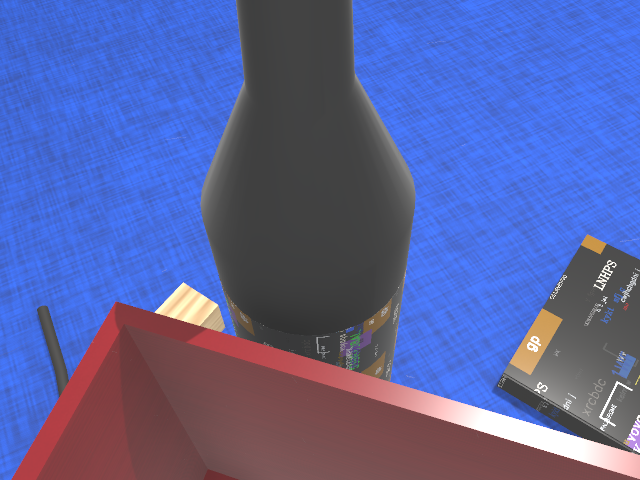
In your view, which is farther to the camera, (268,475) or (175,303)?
(175,303)

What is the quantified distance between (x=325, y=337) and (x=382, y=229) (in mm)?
53

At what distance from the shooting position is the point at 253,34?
0.534 feet

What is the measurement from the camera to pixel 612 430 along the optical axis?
347 mm

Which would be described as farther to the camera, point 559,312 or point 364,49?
point 364,49

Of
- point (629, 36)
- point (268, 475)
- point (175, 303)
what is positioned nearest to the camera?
point (268, 475)

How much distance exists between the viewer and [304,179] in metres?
0.19

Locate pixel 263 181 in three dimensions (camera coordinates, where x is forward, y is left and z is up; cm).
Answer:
(19.3, 1.7, 1.7)

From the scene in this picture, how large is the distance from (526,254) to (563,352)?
0.270ft

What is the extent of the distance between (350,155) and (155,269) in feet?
0.91

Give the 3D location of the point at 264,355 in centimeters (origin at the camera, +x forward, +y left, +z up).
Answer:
(21.2, 1.8, -3.8)

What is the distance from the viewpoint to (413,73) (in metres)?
0.54

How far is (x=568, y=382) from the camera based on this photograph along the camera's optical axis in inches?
14.30

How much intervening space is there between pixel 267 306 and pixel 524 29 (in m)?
0.45

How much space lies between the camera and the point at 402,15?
1.933 ft

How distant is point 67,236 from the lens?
17.91 inches

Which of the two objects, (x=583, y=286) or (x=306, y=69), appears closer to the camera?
(x=306, y=69)

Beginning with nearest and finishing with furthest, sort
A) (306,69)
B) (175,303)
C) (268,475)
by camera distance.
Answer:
(306,69) < (268,475) < (175,303)

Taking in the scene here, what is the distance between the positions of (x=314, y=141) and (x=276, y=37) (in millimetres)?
34

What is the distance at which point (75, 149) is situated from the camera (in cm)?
50.4

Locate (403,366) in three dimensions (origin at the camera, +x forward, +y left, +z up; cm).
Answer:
(39.1, -5.0, -7.6)

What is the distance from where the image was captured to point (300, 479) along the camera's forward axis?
0.31 meters
